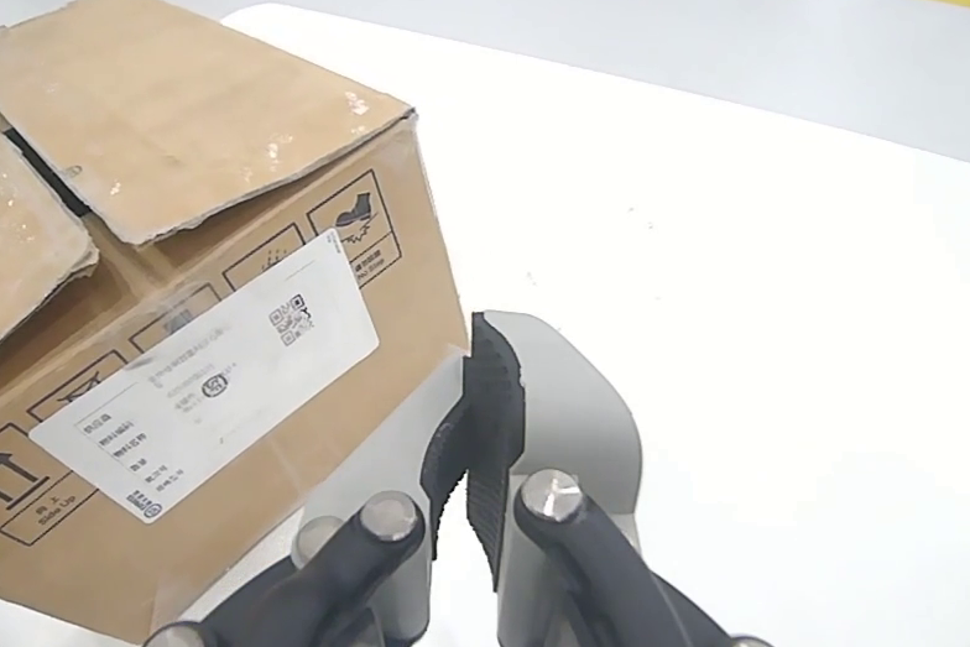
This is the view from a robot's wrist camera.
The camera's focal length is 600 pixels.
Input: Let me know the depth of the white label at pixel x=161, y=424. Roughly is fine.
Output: Roughly 23 cm.
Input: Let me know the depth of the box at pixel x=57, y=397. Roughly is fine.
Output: Roughly 19 cm.
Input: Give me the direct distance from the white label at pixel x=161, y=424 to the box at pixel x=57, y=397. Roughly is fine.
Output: Best guess: 4 cm.
